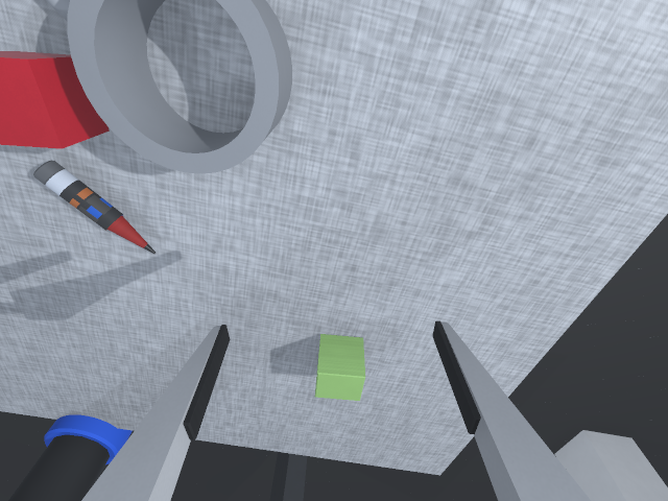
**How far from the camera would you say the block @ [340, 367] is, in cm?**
28.7

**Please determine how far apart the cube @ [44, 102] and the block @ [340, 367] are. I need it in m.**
0.266

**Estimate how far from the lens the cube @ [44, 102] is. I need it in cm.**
17.1

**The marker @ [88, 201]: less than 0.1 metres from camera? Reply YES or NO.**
NO

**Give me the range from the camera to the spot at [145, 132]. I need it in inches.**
7.0

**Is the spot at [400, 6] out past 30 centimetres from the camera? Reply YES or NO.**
NO

